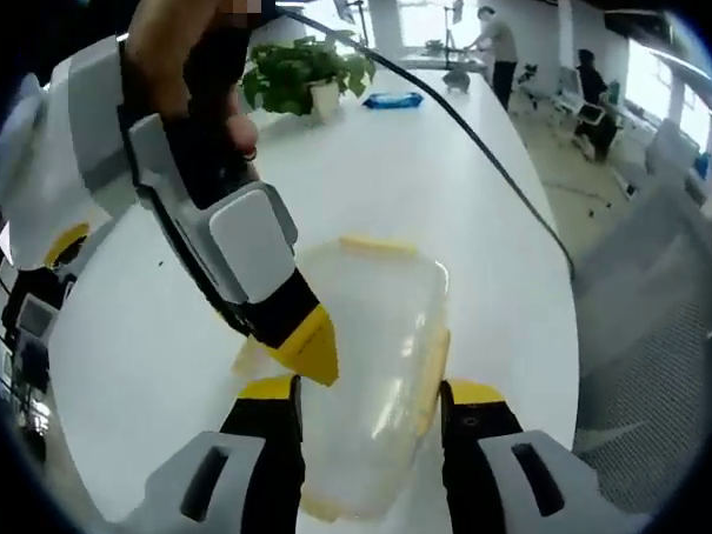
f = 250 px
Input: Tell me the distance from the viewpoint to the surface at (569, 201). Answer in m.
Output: 1.311 m or so.
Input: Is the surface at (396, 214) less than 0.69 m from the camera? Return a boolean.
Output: True
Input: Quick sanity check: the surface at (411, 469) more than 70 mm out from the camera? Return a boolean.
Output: True
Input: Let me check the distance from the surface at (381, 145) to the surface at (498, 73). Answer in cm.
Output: Around 299.7 cm, point to point.
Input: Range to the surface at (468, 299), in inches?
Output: Around 8.6 in.
